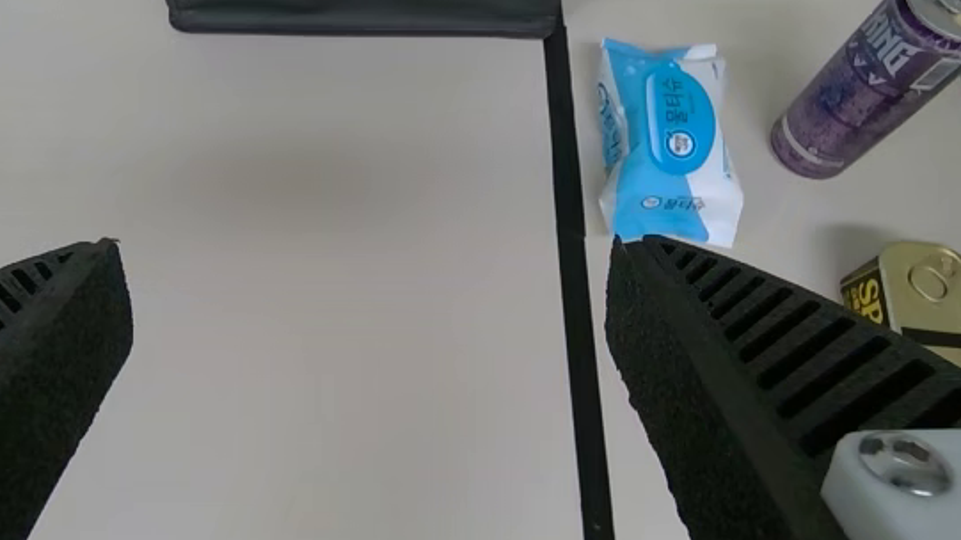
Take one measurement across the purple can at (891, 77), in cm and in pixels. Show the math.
True size ~ 5.9 cm
Endpoints: (852, 32), (918, 109)
Size in pixels = sqrt((918 - 852)**2 + (109 - 32)**2) = 101 px
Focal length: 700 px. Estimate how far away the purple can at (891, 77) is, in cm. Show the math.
Depth = focal length * true size / size in pixels = 700 * 5.9 / 101 = 40.9 cm
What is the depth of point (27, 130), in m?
0.499
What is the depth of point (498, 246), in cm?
46.8
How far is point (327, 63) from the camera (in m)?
0.527
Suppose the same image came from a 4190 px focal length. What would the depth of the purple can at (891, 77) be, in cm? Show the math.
Depth = focal length * true size / size in pixels = 4190 * 5.9 / 101 = 244.8 cm
